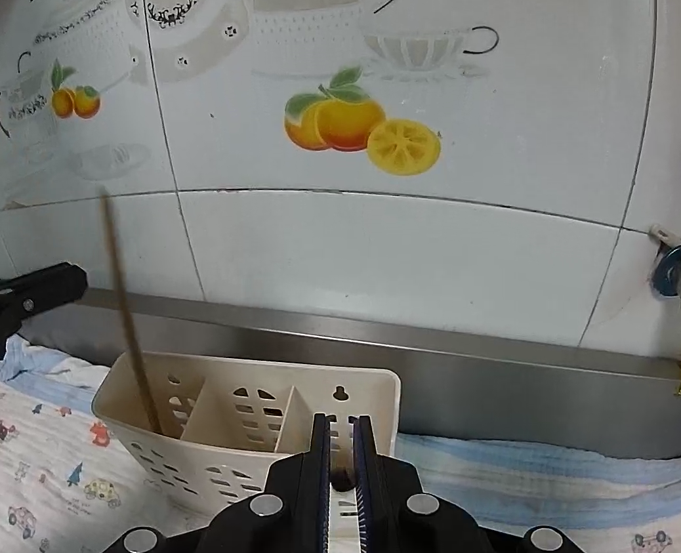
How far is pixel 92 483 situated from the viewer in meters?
0.307

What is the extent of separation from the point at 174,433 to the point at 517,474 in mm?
302

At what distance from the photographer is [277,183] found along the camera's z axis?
280 millimetres

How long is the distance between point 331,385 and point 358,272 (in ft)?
0.306

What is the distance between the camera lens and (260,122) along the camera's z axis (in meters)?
0.257

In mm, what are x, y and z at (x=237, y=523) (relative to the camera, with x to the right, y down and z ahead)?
(-21, 49, 68)

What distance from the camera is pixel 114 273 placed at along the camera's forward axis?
0.376 m

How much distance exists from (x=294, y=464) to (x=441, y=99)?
0.214 meters

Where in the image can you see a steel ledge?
[534, 379]

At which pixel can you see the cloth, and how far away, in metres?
(29, 491), 0.289 metres

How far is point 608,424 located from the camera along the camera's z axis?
0.290 meters

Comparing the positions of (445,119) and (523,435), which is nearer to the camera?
(445,119)

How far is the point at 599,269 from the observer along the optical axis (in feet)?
0.818

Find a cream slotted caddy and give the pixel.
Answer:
[258,386]

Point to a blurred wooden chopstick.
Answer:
(127, 313)

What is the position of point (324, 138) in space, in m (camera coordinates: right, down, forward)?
(-0.010, -0.090, 0.254)

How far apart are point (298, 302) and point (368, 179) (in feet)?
0.409

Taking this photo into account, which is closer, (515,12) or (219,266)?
(515,12)

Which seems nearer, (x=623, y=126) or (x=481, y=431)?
(x=623, y=126)

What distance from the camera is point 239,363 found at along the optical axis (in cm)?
25.1

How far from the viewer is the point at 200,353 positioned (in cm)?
36.2
